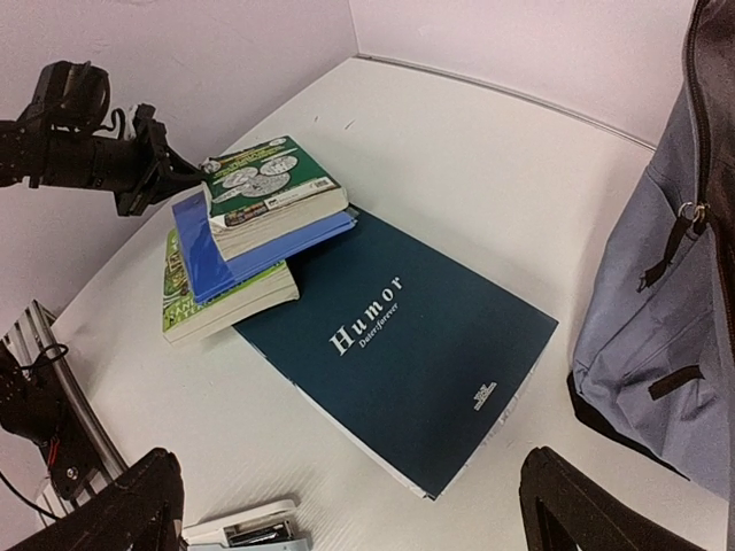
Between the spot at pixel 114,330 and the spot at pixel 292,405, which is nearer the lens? The spot at pixel 292,405 is in front.
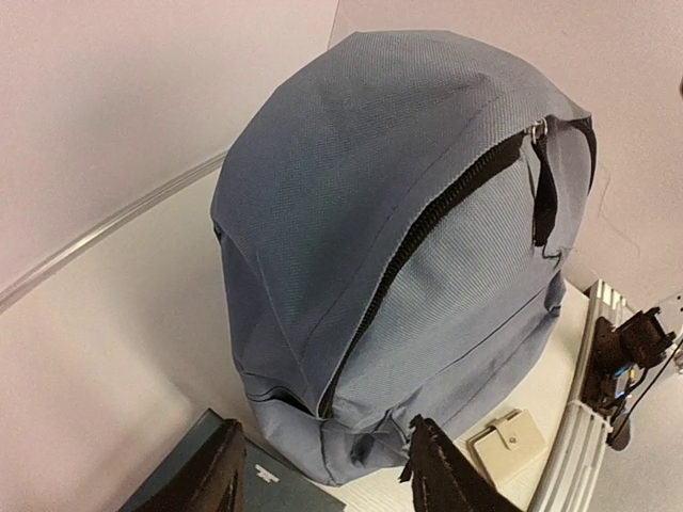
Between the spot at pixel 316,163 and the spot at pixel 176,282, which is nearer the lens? The spot at pixel 316,163 is in front.
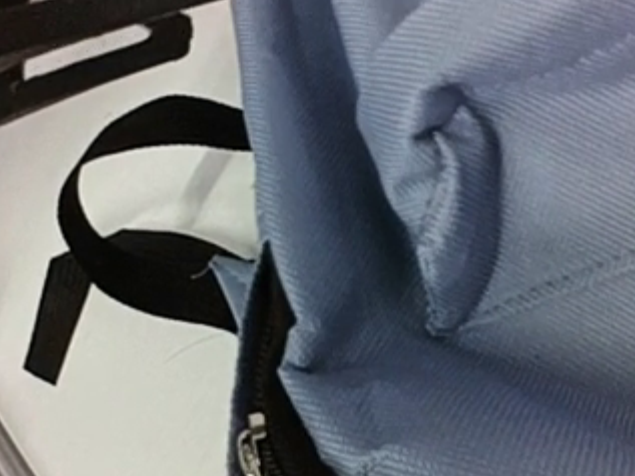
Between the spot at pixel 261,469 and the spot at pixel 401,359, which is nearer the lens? The spot at pixel 261,469 is in front.
